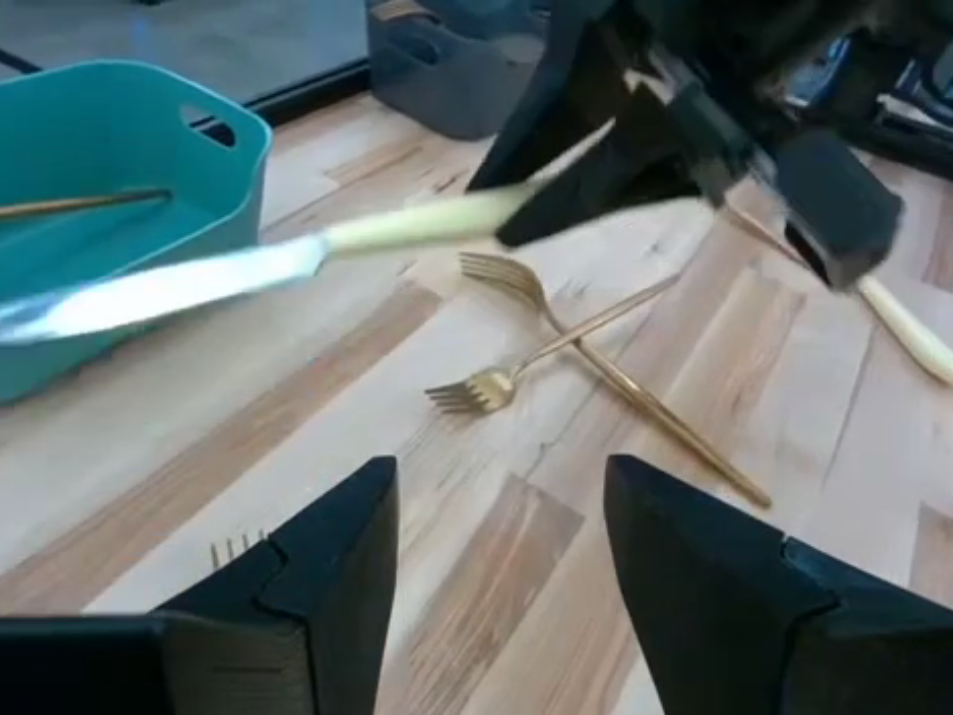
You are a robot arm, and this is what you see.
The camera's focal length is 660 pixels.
**If the photo were rotated 180 degrees, would the pale handle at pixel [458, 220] be to the left or right of the blade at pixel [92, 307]?**
left

**The gripper is over the blade and must go to the pale handle. Which way across the image should it move, right or left?**
right

